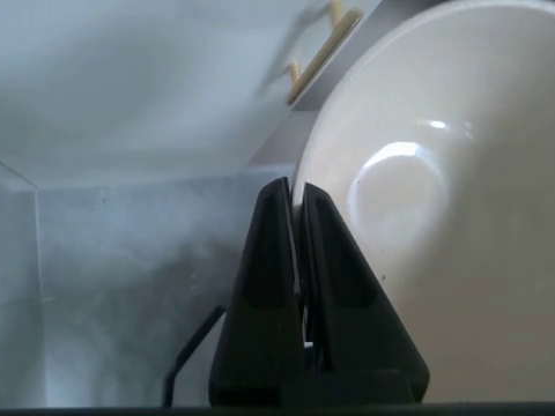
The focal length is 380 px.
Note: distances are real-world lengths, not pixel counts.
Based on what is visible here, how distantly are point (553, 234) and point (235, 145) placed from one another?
49.5cm

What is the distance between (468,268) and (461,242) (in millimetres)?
13

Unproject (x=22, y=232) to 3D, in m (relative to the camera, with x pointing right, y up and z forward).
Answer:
(-0.487, -0.047, 0.700)

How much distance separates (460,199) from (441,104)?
0.048 metres

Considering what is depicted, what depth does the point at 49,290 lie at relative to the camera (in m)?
0.784

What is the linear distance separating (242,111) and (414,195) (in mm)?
322

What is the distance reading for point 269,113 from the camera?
1.613ft

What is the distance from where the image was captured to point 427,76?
14.8 cm

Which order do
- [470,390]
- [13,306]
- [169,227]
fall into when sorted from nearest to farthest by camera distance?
[470,390]
[13,306]
[169,227]

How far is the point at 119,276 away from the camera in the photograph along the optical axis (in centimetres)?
83.4

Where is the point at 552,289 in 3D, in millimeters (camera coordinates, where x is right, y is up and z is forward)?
(119, -35, 165)

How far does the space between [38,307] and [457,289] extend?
2.754 feet

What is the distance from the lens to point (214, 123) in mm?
484

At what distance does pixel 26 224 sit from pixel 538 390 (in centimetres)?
83.1

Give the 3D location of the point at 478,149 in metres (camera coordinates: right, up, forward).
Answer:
(0.092, 0.027, 0.176)

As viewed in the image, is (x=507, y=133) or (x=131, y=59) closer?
(x=507, y=133)

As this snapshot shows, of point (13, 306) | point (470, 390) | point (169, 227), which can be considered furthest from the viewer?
point (169, 227)

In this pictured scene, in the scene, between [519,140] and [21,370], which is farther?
[21,370]

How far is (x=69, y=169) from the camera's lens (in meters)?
0.600

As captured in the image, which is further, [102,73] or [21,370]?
[21,370]

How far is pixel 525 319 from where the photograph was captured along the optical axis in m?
0.165

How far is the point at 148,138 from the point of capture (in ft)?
1.626

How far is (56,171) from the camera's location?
0.595m
